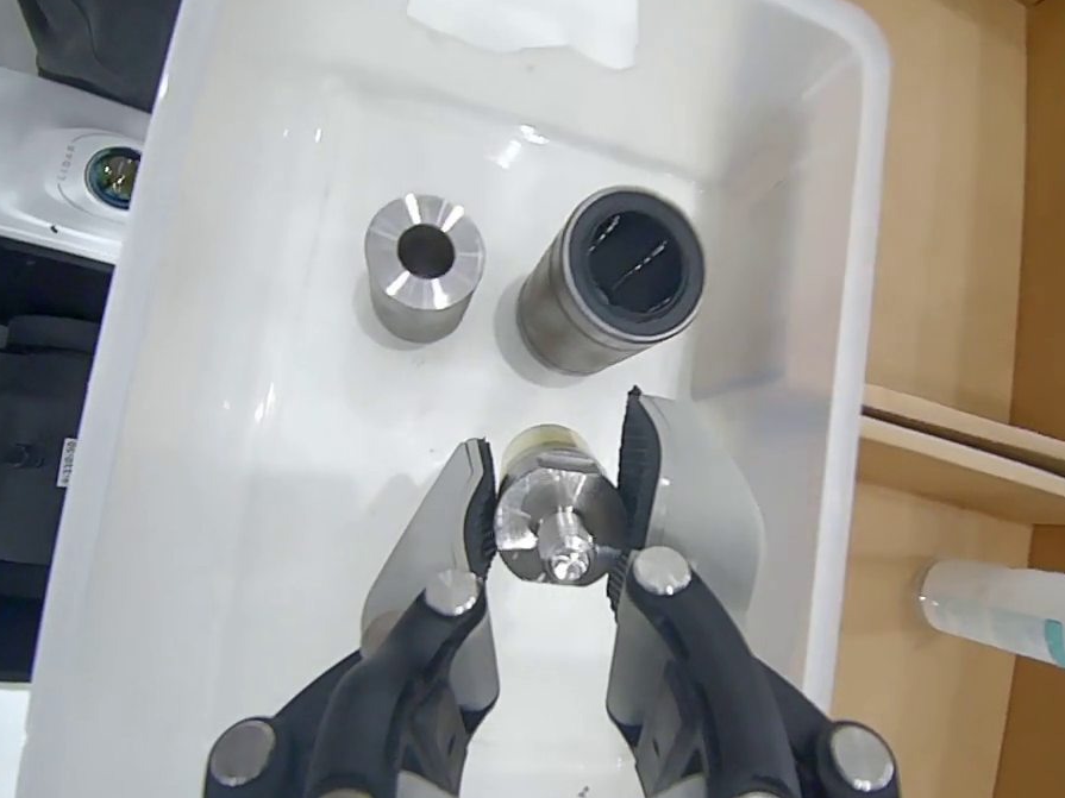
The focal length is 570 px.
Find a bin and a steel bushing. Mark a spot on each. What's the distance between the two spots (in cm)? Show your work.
Bin: pixel (860, 194), depth ≈ 17.9 cm
Steel bushing: pixel (426, 266), depth ≈ 19.3 cm
Difference across the image ≈ 14.4 cm
Depth difference = 19.3 - 17.9 = 1.4 cm
Straight-line distance = sqrt(difference across the image^2 + depth difference^2) = sqrt(14.4^2 + 1.4^2) = 14.5 cm
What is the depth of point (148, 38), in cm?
38.6
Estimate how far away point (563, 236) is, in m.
0.177
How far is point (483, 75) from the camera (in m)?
0.222
